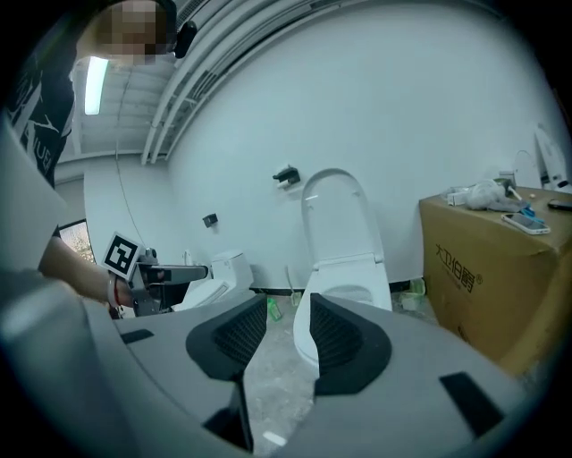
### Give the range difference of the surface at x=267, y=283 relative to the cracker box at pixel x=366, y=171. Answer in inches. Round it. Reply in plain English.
I can't spot any cracker box.

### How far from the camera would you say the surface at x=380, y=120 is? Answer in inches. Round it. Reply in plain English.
The distance from the camera to the surface at x=380, y=120 comes out to 24 inches.

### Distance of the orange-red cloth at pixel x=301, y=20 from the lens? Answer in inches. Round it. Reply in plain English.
This photo doesn't show any orange-red cloth.

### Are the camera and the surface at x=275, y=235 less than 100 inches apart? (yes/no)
Yes.

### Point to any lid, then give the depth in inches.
x=338, y=219, 27 inches

